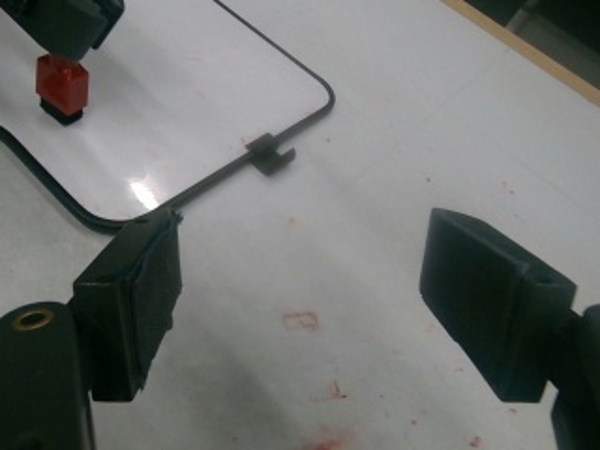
Question: the spot at (130, 239) or the spot at (72, 188) nearer to camera
Answer: the spot at (130, 239)

Question: How far into the scene is the spot at (555, 306), counting from the camera?
Answer: 2.9 inches

Question: Distance from camera to the spot at (319, 246) minus distance to the spot at (254, 299): what is it?
Answer: 1.0 inches

Question: How far away from the viewer does the spot at (550, 25) sit?
Answer: 56.8 inches

Question: How far back from the lens is the spot at (563, 149)?
Answer: 11.9 inches

Question: If you measured straight from the spot at (555, 306) to the spot at (130, 239) with a ruler, what would you get?
Answer: 3.1 inches

